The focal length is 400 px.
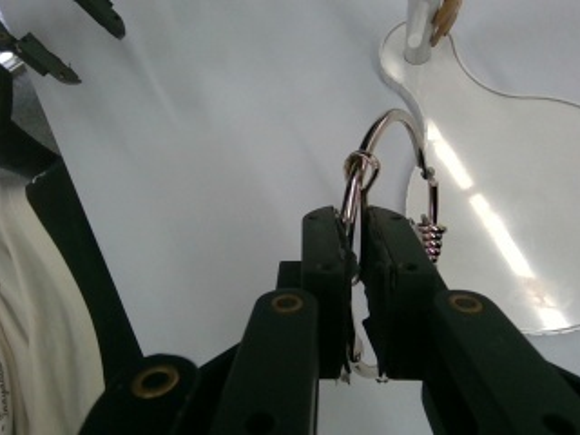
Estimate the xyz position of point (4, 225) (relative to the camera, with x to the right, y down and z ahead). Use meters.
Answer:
(-0.317, 0.009, 0.460)

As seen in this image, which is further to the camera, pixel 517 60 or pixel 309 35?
pixel 309 35

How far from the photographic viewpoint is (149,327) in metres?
0.343

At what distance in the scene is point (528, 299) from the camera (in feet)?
0.846

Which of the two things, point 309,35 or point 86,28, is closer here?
point 309,35

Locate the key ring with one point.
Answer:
[386, 133]

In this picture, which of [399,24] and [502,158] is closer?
[502,158]

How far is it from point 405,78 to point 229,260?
20.2 cm

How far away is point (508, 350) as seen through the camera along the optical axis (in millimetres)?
58

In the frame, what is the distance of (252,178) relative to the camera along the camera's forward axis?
334 millimetres

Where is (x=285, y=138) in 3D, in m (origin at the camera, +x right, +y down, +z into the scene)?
(-0.003, -0.066, 0.330)

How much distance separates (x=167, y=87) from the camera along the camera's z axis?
365mm

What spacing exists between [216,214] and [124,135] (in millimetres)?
120

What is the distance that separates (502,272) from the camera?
26.4 centimetres

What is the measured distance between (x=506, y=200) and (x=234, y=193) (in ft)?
0.693

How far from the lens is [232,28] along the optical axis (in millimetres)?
354

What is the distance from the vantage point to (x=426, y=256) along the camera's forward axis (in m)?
0.083

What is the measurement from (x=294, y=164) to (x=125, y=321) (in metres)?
0.251
